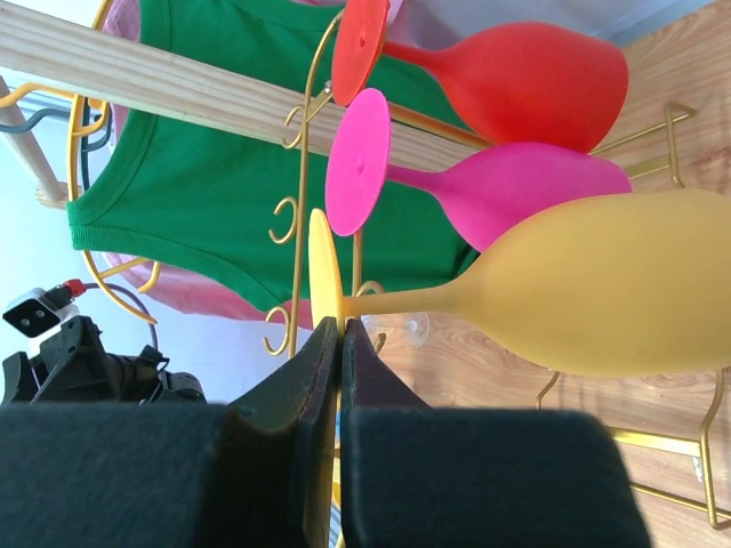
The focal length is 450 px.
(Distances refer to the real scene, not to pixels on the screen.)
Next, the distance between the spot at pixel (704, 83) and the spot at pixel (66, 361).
64.5 cm

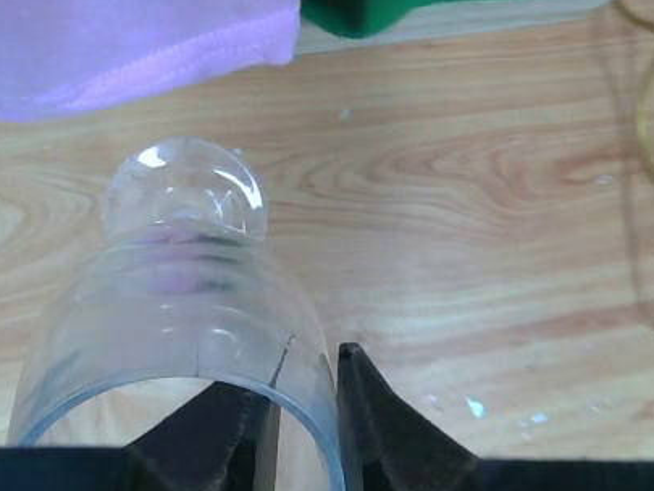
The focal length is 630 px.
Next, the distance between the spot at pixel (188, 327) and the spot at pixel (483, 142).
29.5 cm

